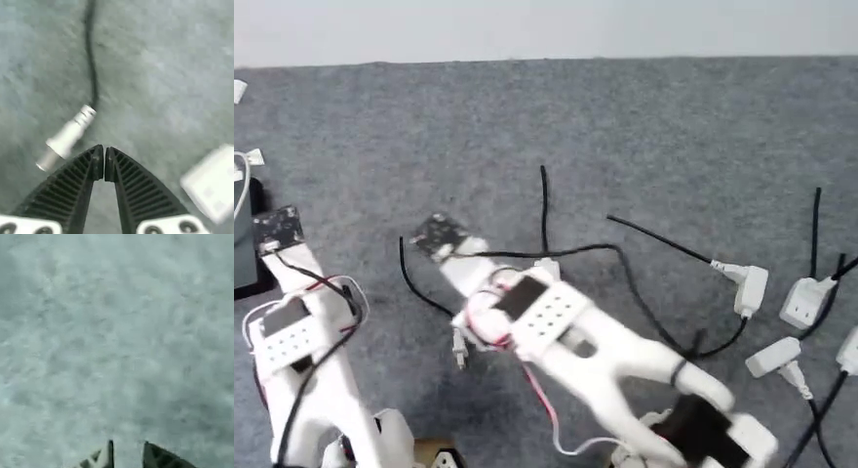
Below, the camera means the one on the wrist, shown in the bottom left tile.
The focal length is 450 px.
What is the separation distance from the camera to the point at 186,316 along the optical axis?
15.2 cm

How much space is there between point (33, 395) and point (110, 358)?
1.15 inches

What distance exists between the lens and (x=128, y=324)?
0.502 ft

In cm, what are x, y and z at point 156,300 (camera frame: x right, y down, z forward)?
(1.4, -1.7, 15.3)

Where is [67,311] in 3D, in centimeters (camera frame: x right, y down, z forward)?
(-1.7, -1.4, 15.6)

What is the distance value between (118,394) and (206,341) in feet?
0.114

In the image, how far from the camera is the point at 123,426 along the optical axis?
0.150m

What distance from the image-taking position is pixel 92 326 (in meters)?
0.154

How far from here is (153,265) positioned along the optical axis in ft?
0.505

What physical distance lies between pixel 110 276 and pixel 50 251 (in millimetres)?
23

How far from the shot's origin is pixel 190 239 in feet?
0.505

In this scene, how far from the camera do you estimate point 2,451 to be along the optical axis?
0.502 feet

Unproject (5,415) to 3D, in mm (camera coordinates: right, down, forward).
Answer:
(-38, 22, 154)

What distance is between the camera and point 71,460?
0.150 metres

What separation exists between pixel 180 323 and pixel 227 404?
0.032 m

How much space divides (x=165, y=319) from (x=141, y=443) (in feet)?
0.140

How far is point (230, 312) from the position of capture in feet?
0.493
